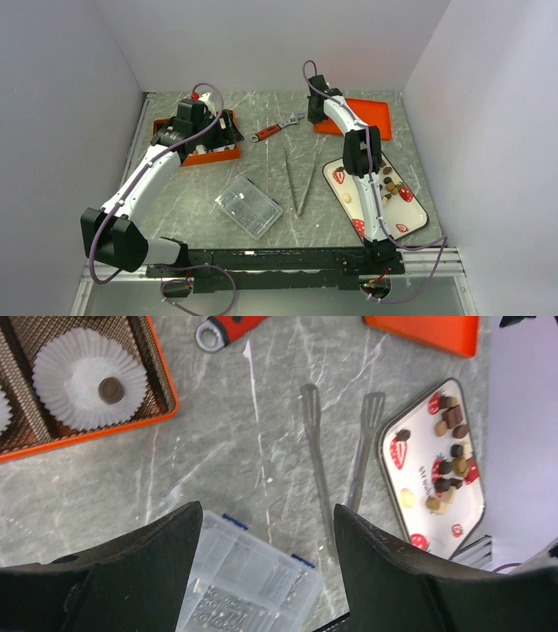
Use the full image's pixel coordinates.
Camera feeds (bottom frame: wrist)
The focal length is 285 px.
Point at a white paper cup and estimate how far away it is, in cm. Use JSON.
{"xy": [71, 366], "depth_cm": 25.4}
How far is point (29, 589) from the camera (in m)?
0.05
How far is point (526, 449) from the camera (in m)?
0.62
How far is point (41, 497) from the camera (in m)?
0.26
